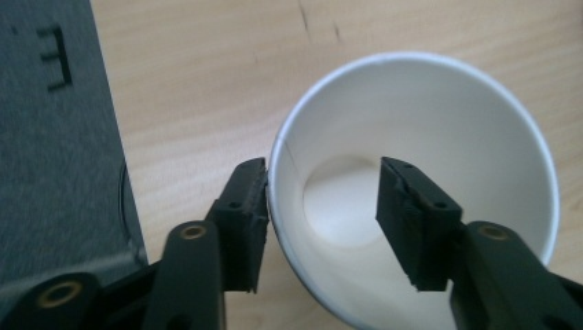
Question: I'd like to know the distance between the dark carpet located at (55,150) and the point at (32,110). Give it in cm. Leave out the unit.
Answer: 14.2

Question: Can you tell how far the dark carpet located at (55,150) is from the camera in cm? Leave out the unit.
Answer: 86.4

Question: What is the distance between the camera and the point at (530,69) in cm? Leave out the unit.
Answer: 21.8

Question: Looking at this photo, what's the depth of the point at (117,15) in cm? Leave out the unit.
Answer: 22.2

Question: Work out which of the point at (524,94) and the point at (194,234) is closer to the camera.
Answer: point at (194,234)

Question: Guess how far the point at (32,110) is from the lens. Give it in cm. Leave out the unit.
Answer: 87.5

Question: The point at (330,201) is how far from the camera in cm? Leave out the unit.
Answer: 19.7

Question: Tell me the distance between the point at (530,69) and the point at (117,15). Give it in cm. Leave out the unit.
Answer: 31.1

